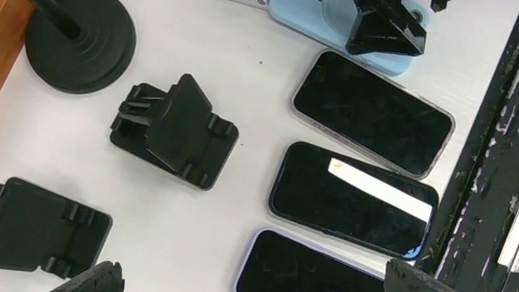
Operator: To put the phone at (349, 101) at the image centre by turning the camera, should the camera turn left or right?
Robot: right
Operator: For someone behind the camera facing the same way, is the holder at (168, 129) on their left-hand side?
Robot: yes
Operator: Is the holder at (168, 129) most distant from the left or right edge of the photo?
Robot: right
